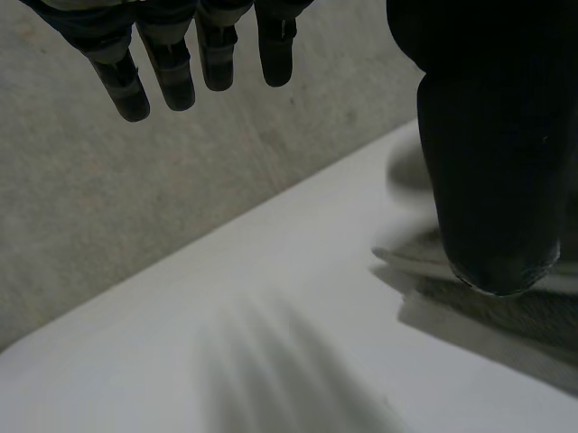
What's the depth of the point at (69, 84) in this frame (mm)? 553mm
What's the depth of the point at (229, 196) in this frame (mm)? 683mm
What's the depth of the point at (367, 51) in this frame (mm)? 740mm
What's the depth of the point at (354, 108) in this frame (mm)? 753mm
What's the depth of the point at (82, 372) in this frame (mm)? 407mm
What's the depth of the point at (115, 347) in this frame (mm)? 425mm
